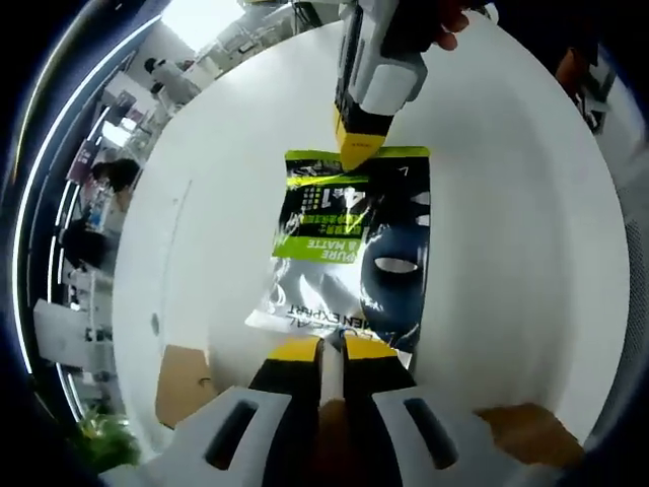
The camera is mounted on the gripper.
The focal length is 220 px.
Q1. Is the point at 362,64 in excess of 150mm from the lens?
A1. No

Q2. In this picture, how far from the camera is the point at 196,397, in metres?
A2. 0.078m

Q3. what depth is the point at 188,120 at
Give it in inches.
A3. 17.4in

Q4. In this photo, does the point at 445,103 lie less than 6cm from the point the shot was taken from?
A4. No

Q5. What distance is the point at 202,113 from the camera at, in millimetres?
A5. 394mm

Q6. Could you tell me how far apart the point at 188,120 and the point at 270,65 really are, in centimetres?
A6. 31.3cm

